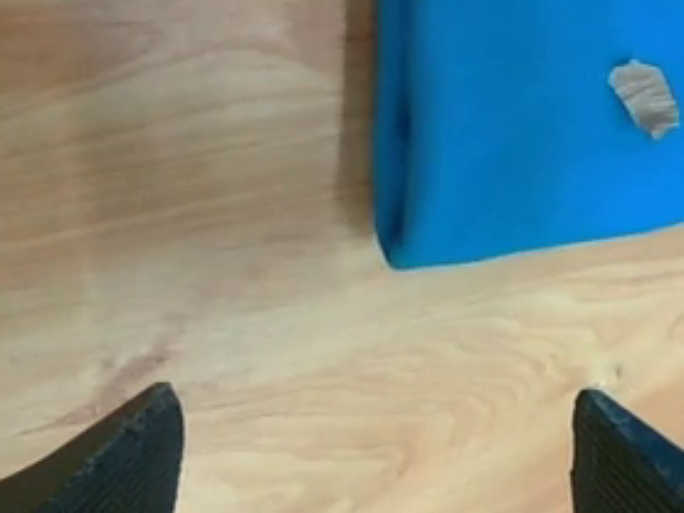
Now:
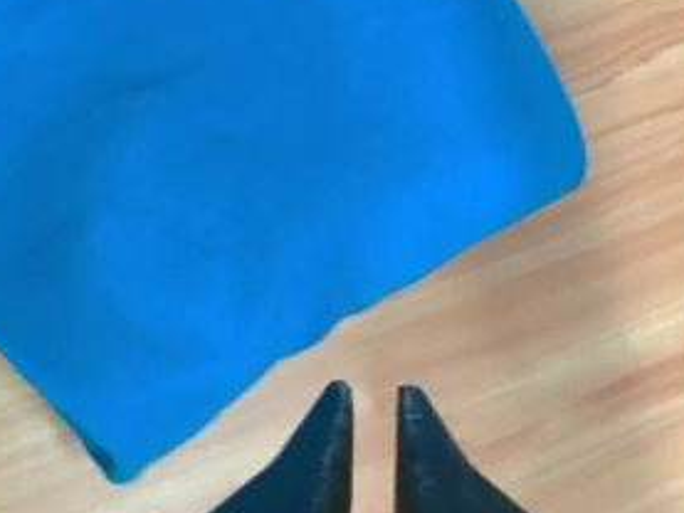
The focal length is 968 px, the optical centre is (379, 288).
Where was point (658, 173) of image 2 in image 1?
out of view
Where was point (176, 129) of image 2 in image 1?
out of view
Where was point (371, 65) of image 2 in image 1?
out of view
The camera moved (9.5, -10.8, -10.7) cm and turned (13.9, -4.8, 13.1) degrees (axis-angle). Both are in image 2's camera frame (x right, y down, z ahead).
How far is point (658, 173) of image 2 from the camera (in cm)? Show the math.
In image 1: out of view, so can't triangulate
Estimated depth ≈ 37.9 cm
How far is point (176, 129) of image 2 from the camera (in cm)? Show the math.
In image 1: out of view, so can't triangulate
Estimated depth ≈ 24.3 cm
